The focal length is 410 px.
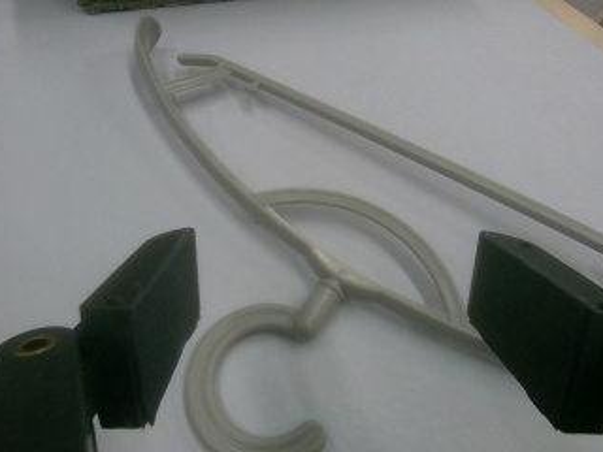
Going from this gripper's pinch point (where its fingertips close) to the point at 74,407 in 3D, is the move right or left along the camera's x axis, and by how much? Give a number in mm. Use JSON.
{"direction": "left", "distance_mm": 37}

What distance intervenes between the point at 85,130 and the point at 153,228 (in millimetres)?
87

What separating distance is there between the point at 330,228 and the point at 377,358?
7.2 centimetres

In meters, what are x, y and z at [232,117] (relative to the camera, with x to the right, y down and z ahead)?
(-0.045, -0.070, 0.266)

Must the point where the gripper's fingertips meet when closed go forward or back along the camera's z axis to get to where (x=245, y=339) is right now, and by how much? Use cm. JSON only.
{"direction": "forward", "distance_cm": 6.8}

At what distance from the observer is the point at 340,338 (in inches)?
7.33

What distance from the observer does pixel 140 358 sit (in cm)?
6.9

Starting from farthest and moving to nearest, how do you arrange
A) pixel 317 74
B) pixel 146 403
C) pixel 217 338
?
pixel 317 74
pixel 217 338
pixel 146 403

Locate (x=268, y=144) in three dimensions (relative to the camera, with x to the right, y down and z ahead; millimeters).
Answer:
(-21, -51, 255)

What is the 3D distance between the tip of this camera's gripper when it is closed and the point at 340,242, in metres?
0.106

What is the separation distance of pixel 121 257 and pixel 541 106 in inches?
12.51

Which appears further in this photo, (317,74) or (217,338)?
(317,74)

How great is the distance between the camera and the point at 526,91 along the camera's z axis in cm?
32.8

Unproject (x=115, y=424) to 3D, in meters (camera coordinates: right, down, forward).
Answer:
(-0.032, 0.035, 0.071)

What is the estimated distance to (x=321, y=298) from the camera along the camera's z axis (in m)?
0.186

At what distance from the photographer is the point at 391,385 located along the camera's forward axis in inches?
6.94

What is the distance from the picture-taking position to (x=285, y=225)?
212 millimetres

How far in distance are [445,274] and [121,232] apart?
16.6 cm

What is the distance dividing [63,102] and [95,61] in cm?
4.7

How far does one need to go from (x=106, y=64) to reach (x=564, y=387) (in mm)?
310

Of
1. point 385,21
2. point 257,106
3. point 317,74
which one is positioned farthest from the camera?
point 385,21

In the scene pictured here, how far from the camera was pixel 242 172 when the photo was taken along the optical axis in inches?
9.41

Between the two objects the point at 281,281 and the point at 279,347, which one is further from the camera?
the point at 281,281

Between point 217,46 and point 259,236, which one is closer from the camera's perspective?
point 259,236

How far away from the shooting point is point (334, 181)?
0.244 metres

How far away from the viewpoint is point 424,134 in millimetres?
280

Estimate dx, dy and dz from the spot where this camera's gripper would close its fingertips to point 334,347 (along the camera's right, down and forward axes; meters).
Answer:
(0.007, 0.048, 0.070)
